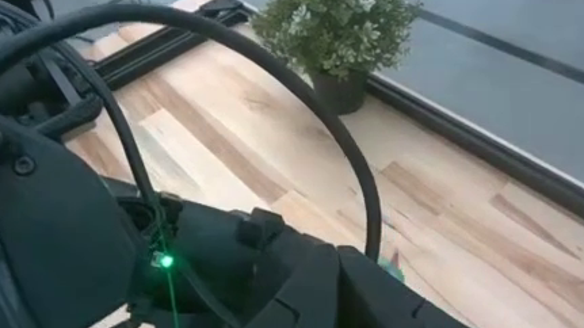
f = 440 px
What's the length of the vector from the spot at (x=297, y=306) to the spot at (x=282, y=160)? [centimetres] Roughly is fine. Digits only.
51
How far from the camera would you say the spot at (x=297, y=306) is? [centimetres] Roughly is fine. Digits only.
7
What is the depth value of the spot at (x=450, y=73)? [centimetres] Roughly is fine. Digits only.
197
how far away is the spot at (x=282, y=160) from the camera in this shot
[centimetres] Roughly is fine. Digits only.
58
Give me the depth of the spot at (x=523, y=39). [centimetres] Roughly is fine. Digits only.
206
